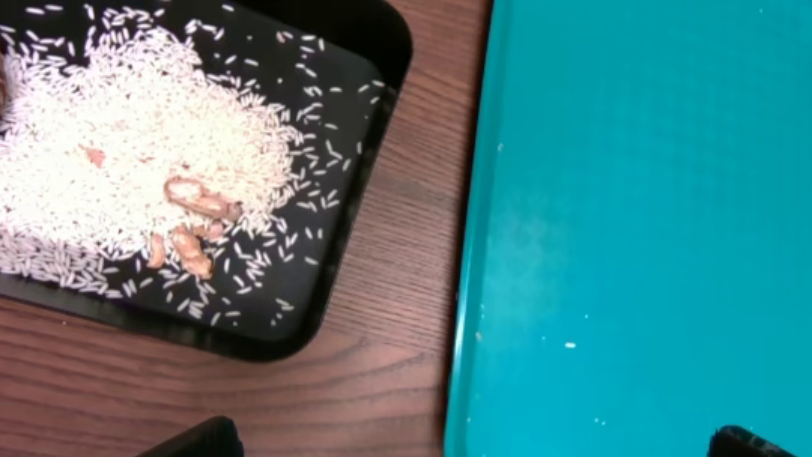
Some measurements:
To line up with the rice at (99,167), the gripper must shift left.
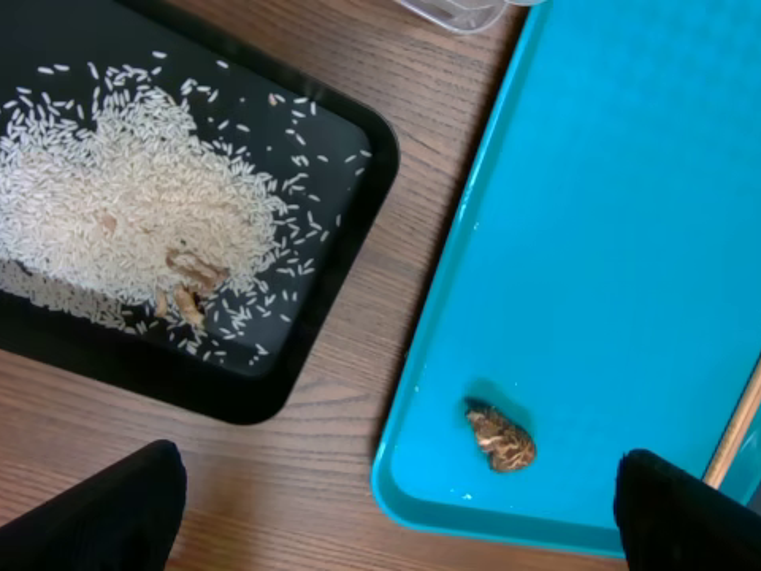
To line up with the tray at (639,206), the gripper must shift right.
